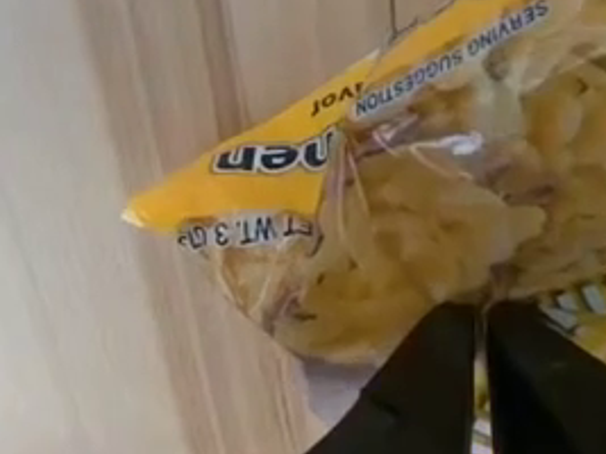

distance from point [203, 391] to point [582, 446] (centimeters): 10.0
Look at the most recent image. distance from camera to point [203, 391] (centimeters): 15.3
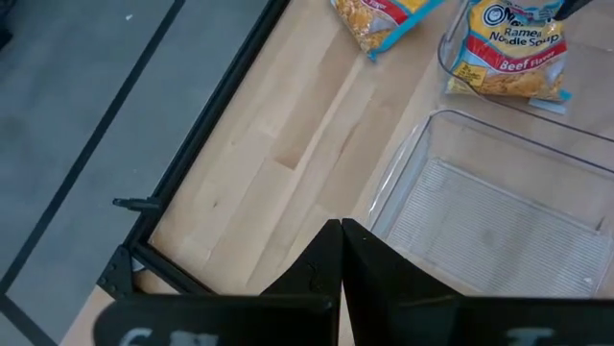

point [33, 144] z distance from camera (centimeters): 162.9
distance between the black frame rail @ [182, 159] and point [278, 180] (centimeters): 14.2
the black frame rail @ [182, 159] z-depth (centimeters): 43.9
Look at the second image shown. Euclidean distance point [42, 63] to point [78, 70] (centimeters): 27.8
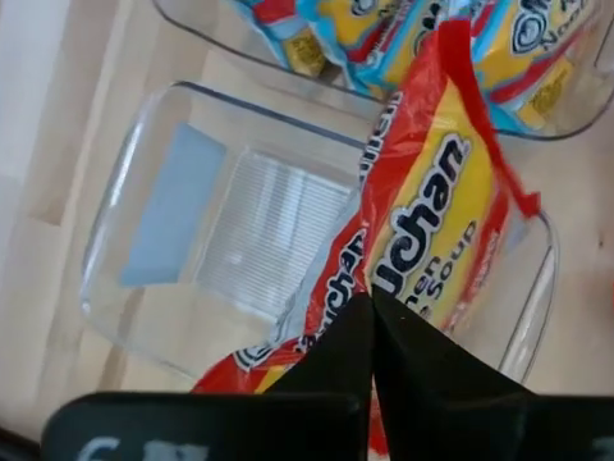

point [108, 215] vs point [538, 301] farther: point [108, 215]
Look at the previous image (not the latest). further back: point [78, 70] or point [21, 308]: point [78, 70]
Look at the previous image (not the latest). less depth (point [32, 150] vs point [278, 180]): point [278, 180]
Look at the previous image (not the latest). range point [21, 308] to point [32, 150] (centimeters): 78.3
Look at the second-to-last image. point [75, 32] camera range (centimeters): 175.0
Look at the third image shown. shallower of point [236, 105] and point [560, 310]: point [560, 310]
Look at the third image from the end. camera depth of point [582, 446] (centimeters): 6.5
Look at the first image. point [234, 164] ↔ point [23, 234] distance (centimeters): 4.9
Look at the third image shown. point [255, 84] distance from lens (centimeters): 33.7
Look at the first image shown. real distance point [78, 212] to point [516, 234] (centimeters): 7.9
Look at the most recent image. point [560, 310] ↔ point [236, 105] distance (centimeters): 29.1
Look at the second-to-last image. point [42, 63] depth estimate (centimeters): 175.4
